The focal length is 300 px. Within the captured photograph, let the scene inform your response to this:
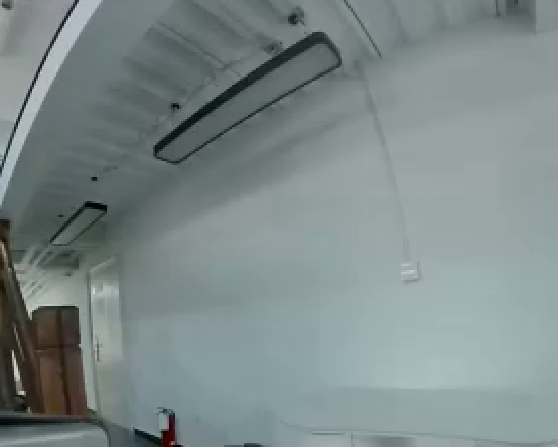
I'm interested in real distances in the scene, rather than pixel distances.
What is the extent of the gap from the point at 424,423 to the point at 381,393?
1.409 ft

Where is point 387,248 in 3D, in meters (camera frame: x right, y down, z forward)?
(0.531, 0.110, 1.466)

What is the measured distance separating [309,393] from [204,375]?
0.91 m

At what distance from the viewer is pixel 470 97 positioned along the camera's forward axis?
1.34 meters

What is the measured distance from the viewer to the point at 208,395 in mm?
1991

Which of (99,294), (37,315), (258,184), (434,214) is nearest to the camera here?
(37,315)

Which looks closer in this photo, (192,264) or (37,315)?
(37,315)

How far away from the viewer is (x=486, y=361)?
1.10 m

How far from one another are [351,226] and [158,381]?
219.3 cm

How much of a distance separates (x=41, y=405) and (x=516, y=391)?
184.4 centimetres

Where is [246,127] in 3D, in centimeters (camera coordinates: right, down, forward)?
(-21.8, -68.1, 216.9)

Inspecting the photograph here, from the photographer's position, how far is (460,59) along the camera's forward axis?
138.8 cm

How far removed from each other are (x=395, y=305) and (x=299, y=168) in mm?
952

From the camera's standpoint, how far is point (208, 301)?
2.13 m

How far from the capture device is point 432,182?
54.93 inches

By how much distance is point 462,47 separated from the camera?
1.39m

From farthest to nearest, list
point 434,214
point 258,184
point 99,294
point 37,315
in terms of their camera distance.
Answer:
point 99,294, point 258,184, point 434,214, point 37,315

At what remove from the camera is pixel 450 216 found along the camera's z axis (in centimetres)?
132.2

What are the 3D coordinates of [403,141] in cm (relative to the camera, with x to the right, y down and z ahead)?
(61.7, -41.6, 150.8)

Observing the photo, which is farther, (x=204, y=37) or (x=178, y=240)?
(x=178, y=240)

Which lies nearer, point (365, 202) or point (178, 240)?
point (365, 202)

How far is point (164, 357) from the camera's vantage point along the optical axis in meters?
2.37

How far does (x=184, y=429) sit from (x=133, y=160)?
2.29 metres
